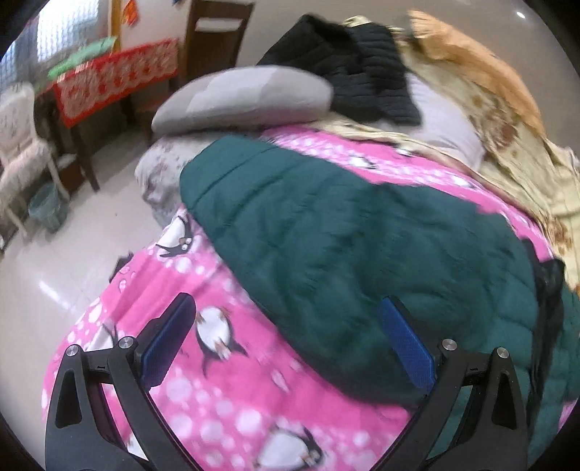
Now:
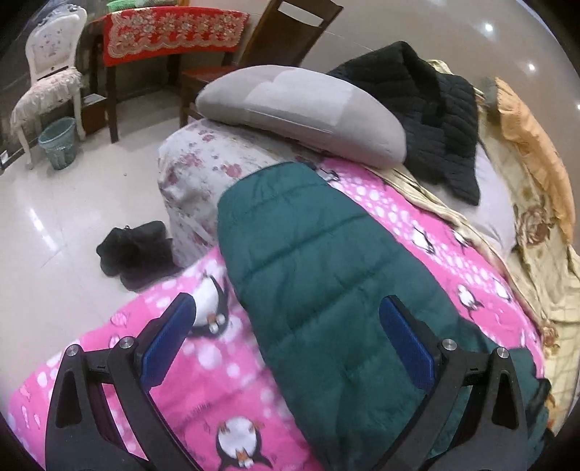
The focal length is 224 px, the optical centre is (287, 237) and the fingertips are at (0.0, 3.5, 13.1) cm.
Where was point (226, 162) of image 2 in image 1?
[185, 159]
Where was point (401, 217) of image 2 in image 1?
[336, 151]
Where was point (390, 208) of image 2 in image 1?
[324, 147]
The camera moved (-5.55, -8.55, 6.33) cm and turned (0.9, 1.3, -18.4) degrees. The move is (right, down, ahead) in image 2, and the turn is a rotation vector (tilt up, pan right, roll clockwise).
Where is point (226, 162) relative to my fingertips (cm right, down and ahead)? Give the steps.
In image 1: (185, 159)
Lens distortion: too large to triangulate
Estimated depth ≈ 31.1 cm
Right of the camera ≈ -9.1 cm
Down from the camera ≈ -11.0 cm
From the fingertips = (right, down, depth) − fingertips = (-9.1, -11.0, 31.1) − (0.0, 3.5, 13.1) = (-9.1, -14.5, 18.0) cm
If I closed now, would that point be between the fingertips? no
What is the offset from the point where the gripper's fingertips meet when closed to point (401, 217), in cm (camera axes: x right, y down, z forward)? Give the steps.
In image 1: (336, 151)
Lens distortion: too large to triangulate
Estimated depth ≈ 31.8 cm
Right of the camera ≈ 17.9 cm
Down from the camera ≈ -3.1 cm
From the fingertips = (right, down, depth) − fingertips = (17.9, -3.1, 31.8) − (0.0, 3.5, 13.1) = (17.9, -6.6, 18.7) cm
If I closed now, would that point be between the fingertips? no
